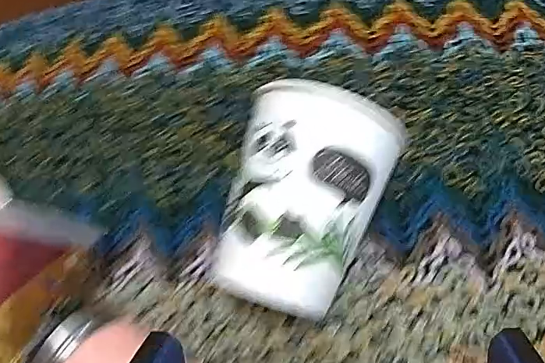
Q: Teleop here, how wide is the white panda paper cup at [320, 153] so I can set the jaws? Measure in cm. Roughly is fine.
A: 6
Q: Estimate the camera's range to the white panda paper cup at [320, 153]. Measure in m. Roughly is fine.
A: 0.18
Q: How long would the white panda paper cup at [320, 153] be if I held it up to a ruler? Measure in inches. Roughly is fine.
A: 4
